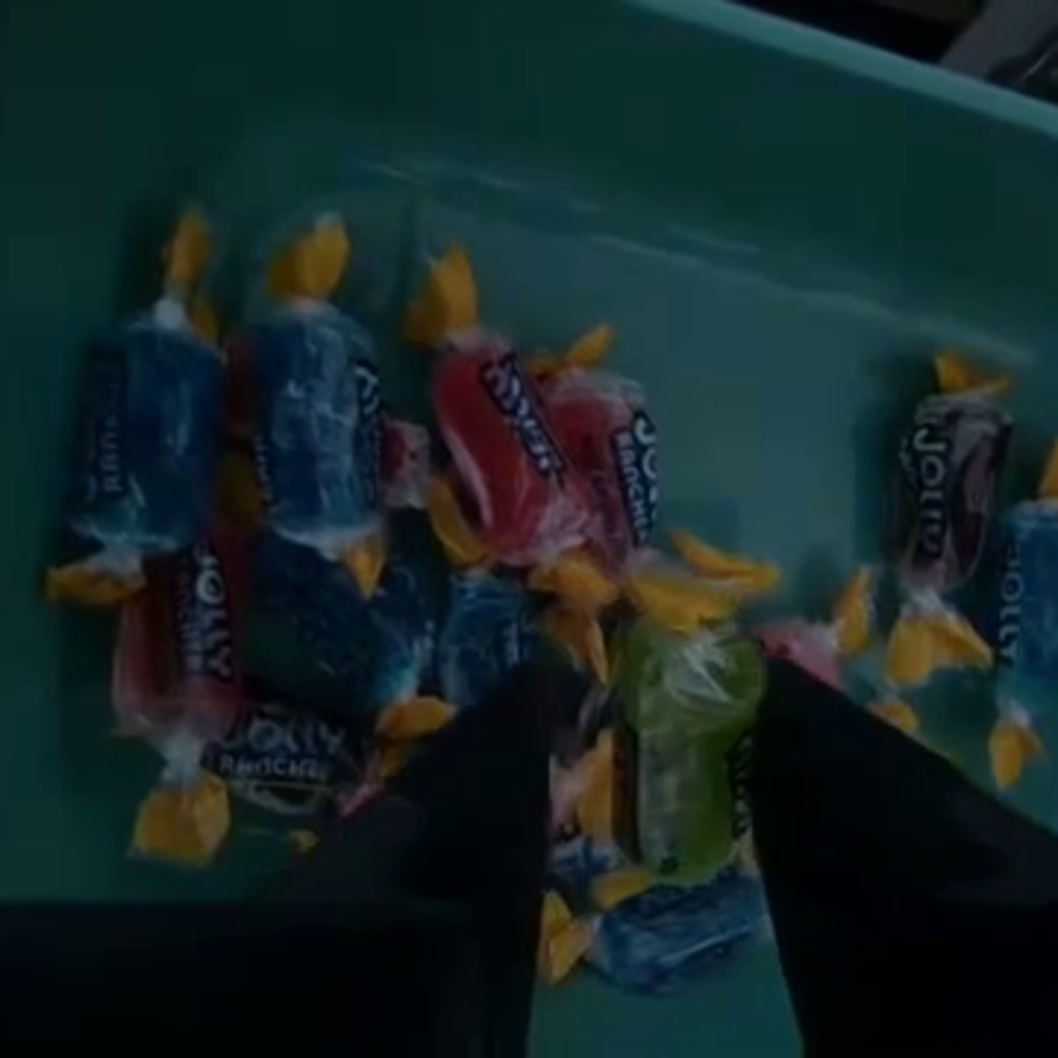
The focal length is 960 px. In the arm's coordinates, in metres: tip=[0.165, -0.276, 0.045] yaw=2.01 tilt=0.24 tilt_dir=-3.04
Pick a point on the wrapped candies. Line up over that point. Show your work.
Wrapped candies: pixel (465, 559)
Where the gripper would land: (584, 622)
Error right in the picture ≈ -0.018 m
Error up in the picture ≈ 0.009 m
Picture right, in the arm's axes = (cos(yaw), sin(yaw)) = (cos(2.01), sin(2.01)) = (-0.425, 0.905)
Picture up, in the arm's axes = (-sin(yaw), cos(yaw)) = (-0.905, -0.425)
Move = error right · picture right + error up · picture up = -0.018 · (-0.425, 0.905) + 0.009 · (-0.905, -0.425) = (0.000, -0.020) m
Goal = tip + move = (0.165, -0.276) + (0.000, -0.020) = (0.165, -0.296) m
Length of the move = √(0.000² + (-0.020)²) = 0.02000 m
Already lined up (within 0.02 m)? 0.02000 ≥ 0.02, so no
